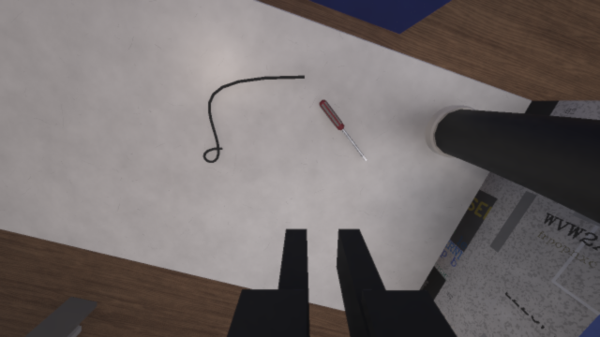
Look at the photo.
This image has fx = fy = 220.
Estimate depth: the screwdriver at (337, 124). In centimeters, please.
38.1 centimeters
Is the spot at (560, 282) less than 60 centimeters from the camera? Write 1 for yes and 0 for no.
1
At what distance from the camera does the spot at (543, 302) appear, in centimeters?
32.0 centimeters
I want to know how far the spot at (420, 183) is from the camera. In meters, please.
0.429 meters
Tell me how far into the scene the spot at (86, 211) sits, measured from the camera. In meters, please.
0.442 meters
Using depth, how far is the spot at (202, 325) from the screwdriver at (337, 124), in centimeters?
203.2 centimeters
